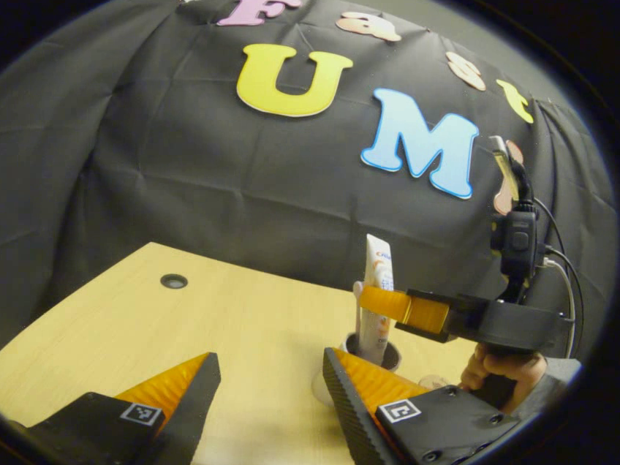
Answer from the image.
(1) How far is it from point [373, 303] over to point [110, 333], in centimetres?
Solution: 36.9cm
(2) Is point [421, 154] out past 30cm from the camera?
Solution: yes
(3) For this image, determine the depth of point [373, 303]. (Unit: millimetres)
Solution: 236mm
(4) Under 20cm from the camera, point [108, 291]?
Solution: no
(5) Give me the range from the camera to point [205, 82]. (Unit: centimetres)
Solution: 51.9cm
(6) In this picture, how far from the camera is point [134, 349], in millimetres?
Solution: 218mm
